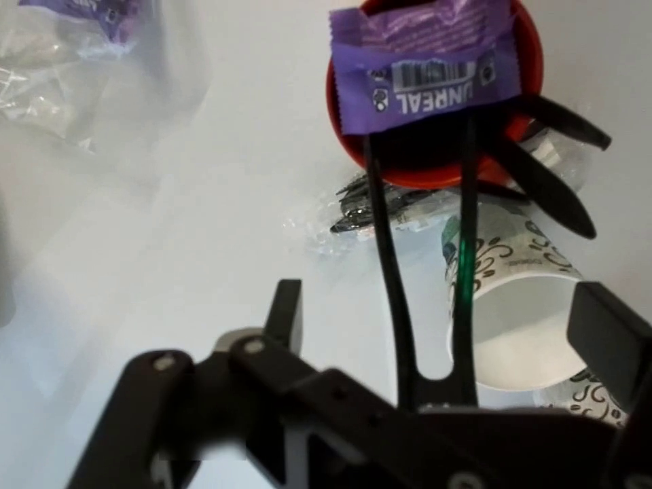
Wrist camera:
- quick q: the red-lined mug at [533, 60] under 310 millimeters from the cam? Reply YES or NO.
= YES
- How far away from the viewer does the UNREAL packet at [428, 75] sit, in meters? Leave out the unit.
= 0.190
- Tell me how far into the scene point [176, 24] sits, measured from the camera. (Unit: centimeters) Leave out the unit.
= 29.2
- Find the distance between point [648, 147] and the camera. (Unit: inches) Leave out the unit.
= 12.7
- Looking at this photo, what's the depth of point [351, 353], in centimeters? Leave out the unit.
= 43.6
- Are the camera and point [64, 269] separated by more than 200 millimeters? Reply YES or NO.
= YES
